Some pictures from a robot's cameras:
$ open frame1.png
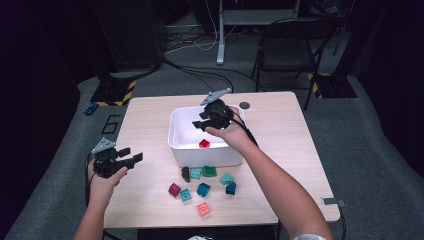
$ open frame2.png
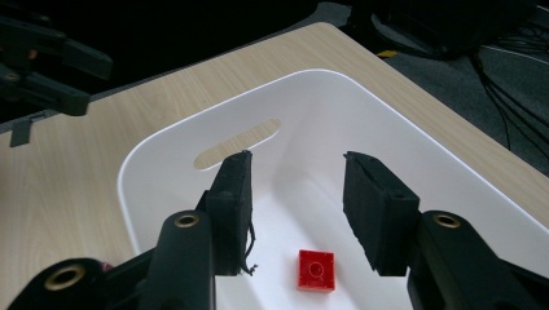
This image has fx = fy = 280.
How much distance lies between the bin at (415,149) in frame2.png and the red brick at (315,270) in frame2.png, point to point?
138mm.
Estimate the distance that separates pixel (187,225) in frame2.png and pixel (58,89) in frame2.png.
214mm.
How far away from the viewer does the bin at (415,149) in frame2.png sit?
194mm.
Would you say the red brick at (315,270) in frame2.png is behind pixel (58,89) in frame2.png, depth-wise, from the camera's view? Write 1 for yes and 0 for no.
1
